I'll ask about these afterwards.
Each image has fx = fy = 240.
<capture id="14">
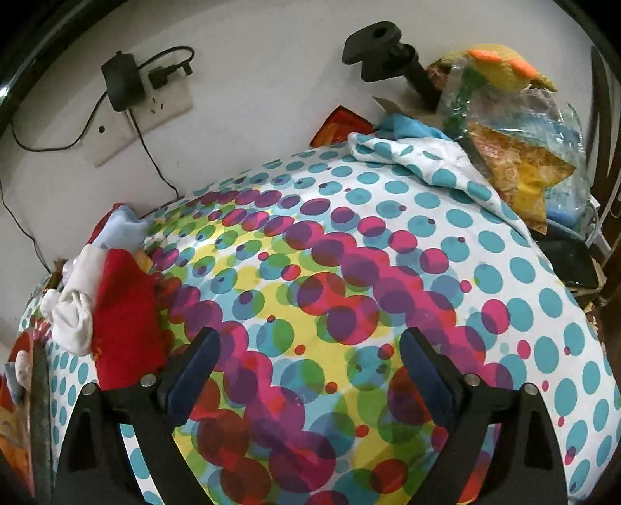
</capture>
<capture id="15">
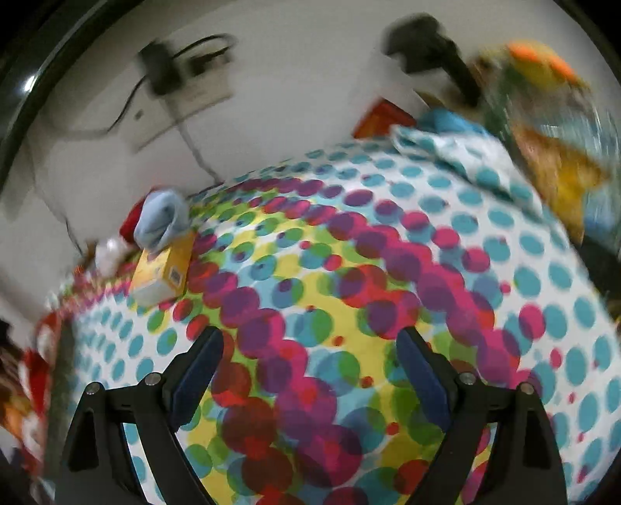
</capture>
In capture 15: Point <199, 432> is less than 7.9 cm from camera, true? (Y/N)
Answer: N.
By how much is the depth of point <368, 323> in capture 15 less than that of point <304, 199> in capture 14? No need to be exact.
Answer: 9 cm.
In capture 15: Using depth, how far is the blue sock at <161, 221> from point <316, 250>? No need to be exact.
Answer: 14 cm.
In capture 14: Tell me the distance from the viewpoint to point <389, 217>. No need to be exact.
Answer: 18 cm.
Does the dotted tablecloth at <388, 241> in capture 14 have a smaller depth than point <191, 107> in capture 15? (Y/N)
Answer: Y.
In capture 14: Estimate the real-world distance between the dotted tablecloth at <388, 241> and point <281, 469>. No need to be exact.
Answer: 16 cm.
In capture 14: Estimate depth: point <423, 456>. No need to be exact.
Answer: 8 cm.
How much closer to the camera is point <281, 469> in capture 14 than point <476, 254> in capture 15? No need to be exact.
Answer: 5 cm.
